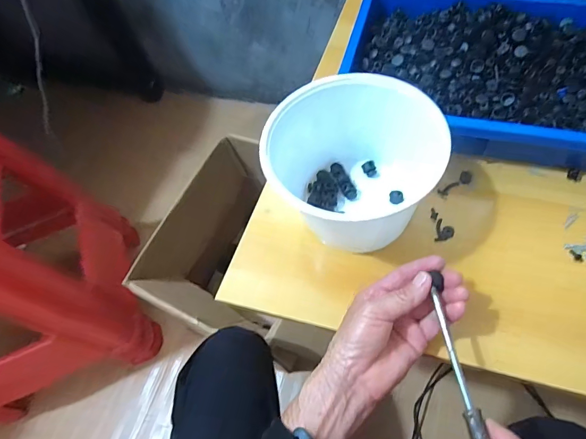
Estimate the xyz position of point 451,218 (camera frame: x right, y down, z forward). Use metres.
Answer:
(0.177, -0.001, 0.427)

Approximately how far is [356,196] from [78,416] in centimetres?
82.3

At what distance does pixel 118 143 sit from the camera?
1393mm

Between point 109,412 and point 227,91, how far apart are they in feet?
3.110

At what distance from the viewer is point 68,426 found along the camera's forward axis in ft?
2.969

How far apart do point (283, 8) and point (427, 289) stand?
873 millimetres

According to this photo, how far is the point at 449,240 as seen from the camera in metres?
0.415

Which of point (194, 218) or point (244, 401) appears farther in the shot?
point (194, 218)

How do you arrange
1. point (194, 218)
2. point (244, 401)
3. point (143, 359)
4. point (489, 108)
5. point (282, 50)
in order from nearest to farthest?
point (489, 108)
point (244, 401)
point (194, 218)
point (143, 359)
point (282, 50)

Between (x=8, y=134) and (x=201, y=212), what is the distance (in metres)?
0.797

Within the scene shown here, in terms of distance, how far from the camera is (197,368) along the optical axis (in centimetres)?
53.6

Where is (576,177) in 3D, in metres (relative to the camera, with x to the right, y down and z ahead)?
(0.327, -0.049, 0.424)

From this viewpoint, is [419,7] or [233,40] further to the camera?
[233,40]

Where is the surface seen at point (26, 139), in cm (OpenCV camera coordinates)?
(-76.0, -23.2, 127.6)

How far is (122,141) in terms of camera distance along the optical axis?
1398 mm

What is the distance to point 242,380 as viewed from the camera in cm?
51.8

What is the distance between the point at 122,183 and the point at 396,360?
51.26 inches

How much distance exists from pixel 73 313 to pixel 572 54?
86.1 centimetres

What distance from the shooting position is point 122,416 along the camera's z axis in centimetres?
87.8

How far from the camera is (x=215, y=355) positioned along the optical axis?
53.7 centimetres

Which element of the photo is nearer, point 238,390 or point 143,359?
point 238,390

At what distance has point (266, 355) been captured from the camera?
0.533 meters

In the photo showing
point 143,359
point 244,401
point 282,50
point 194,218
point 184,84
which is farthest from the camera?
point 184,84
